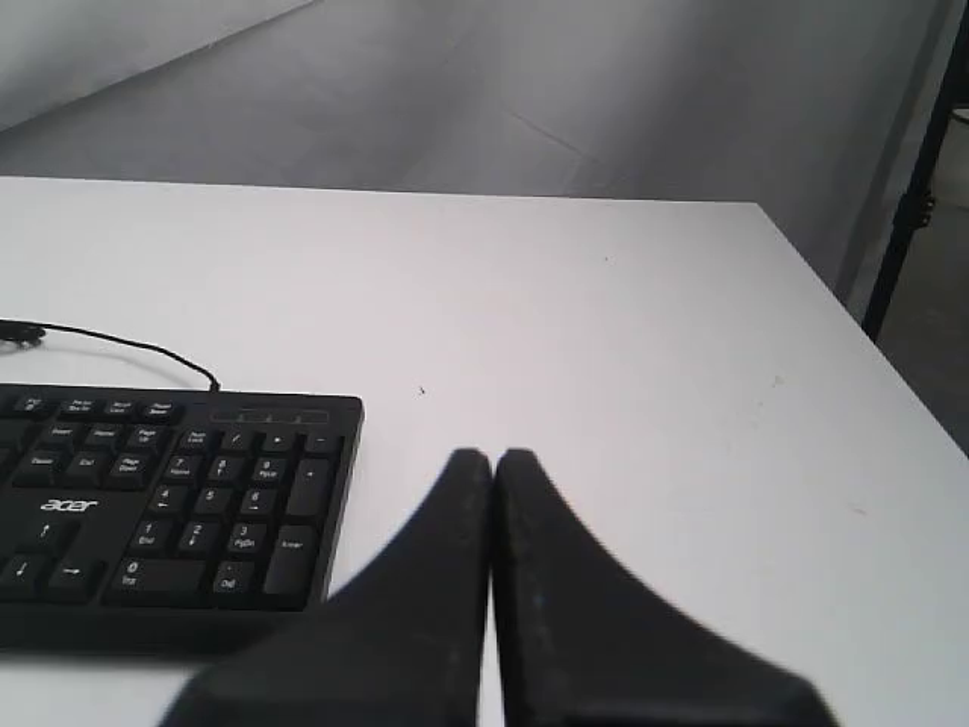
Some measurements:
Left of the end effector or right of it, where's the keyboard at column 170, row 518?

Confirmed: left.

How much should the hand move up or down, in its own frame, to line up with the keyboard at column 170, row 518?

It's 0.109 m down in the gripper's frame.

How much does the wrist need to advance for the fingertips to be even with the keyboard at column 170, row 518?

Roughly 0.168 m ahead of the tips.

